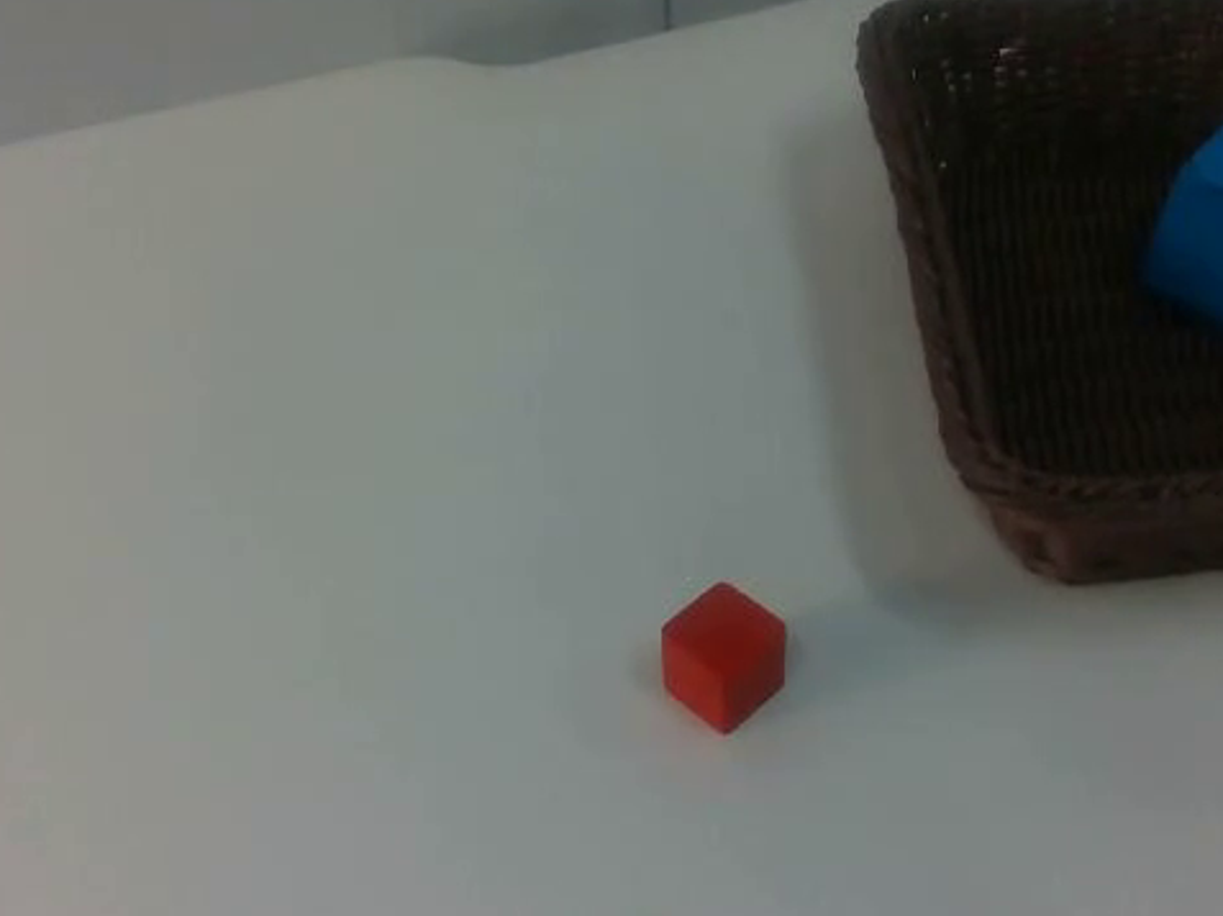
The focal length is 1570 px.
Q: The red block vs the basket, which is nearer the lens?
A: red block
Q: From this photo, how wide is the red block in centimeters? Number only.
A: 3.9
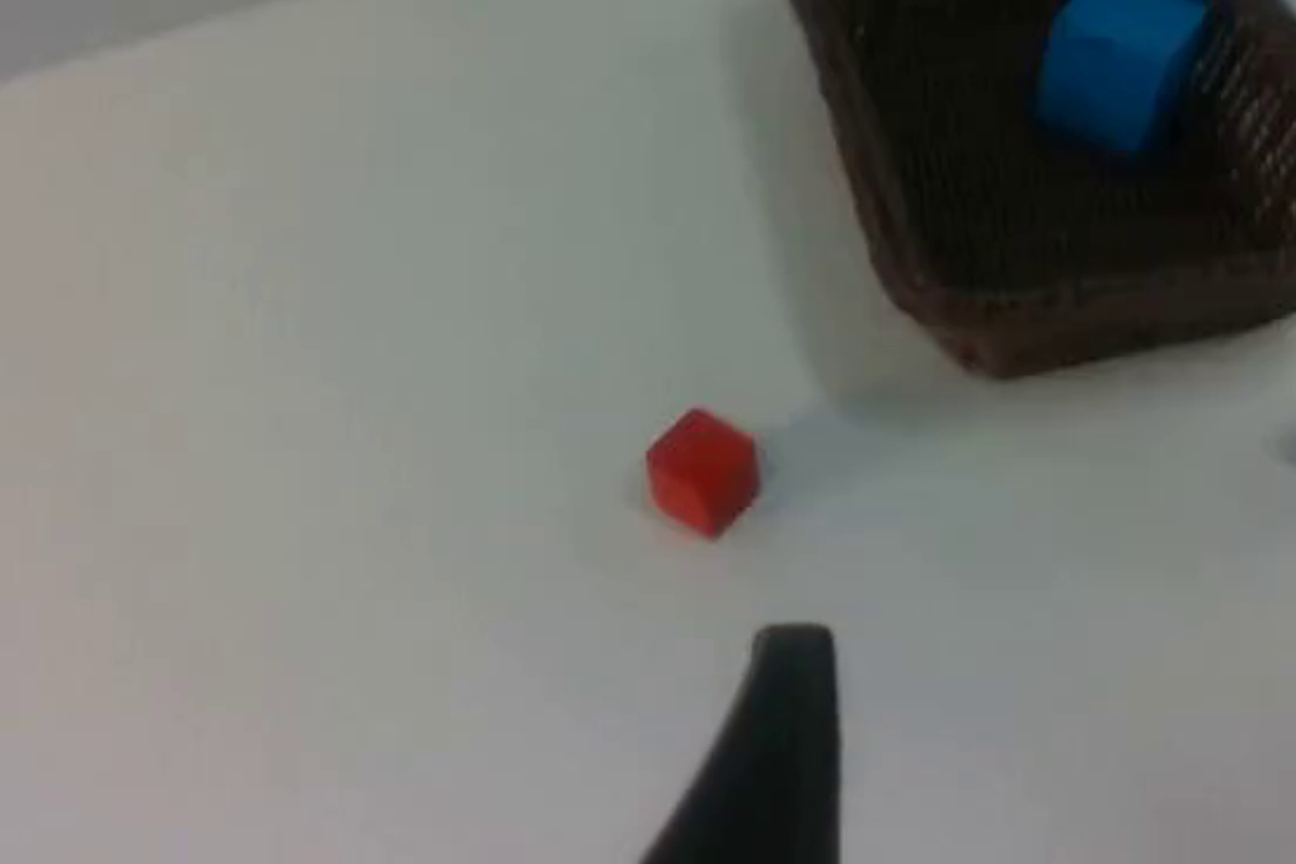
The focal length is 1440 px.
Q: The basket vs the red block, which is nearer the lens?
A: red block
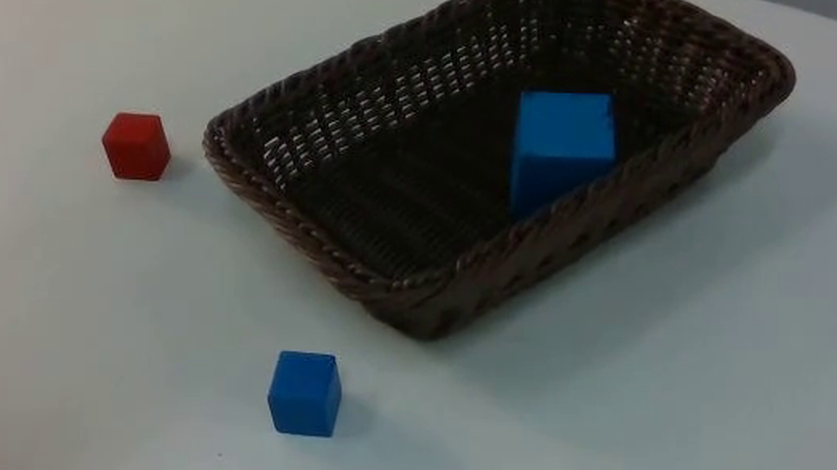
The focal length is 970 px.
Q: The small blue cube located at [565, 130] vs the basket, which is nearer the lens?
A: small blue cube
